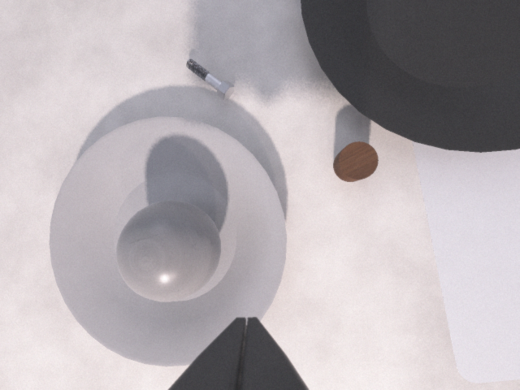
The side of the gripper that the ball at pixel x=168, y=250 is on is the left.
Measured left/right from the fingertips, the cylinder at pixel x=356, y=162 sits 6.9 cm to the right.
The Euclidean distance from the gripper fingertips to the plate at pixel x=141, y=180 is 15.5 cm.
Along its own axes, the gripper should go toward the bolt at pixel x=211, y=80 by 3.5 cm to the left and 10.4 cm up.
